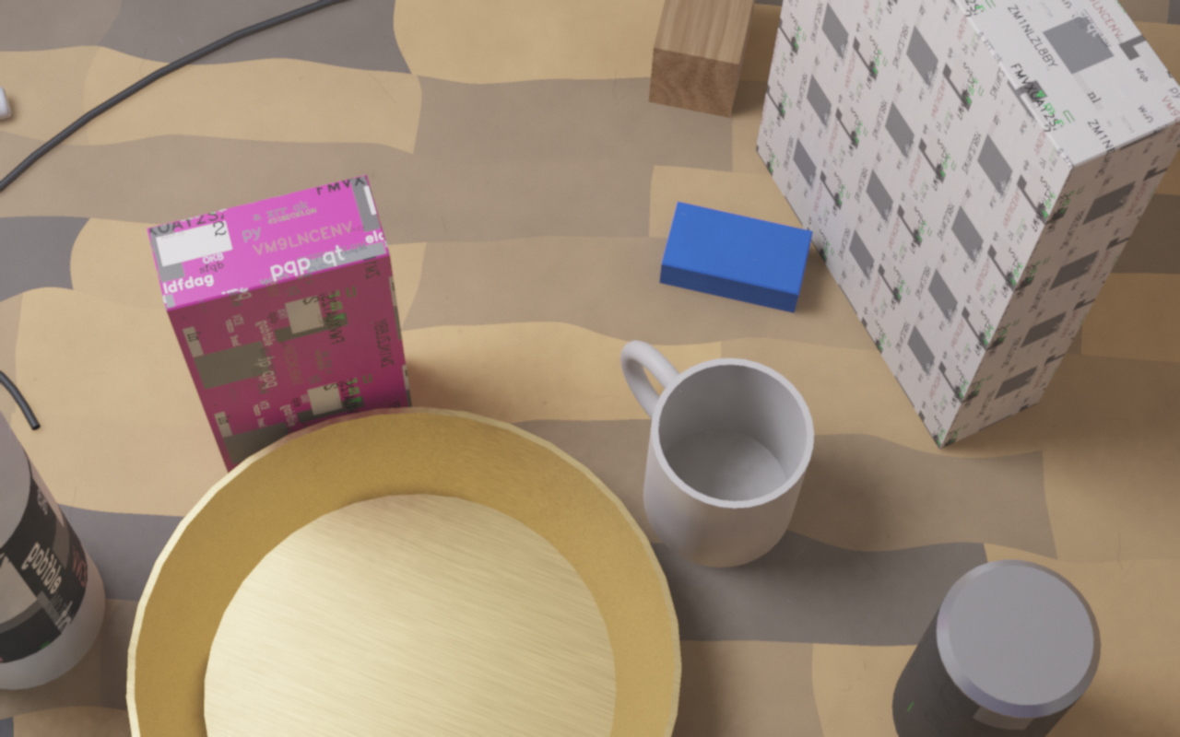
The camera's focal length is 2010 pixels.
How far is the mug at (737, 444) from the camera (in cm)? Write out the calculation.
Actual span: about 7.4 cm
Endpoints: (647, 459), (813, 432)
Span in pixels = sqrt((813 - 647)^2 + (459 - 432)^2) = 168 px
Distance = focal length * actual span / span in pixels = 2010 * 7.4 / 168 = 88.5 cm
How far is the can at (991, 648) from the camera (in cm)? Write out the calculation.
Actual span: about 7.7 cm
Endpoints: (915, 648), (1100, 648)
Span in pixels = 1100 - 915 = 185 px
Distance = focal length * actual span / span in pixels = 2010 * 7.7 / 185 = 83.7 cm
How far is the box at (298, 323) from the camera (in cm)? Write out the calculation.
Actual span: about 9.1 cm
Endpoints: (182, 352), (396, 299)
Span in pixels = sqrt((396 - 182)^2 + (352 - 299)^2) = 220 px
Distance = focal length * actual span / span in pixels = 2010 * 9.1 / 220 = 83.1 cm
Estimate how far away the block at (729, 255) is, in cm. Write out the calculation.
Actual span: about 6.8 cm
Endpoints: (668, 242), (803, 272)
Span in pixels = sqrt((803 - 668)^2 + (272 - 242)^2) = 138 px
Distance = focal length * actual span / span in pixels = 2010 * 6.8 / 138 = 99.0 cm
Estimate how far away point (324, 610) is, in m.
0.92
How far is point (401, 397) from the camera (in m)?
0.93
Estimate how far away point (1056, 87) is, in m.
0.74
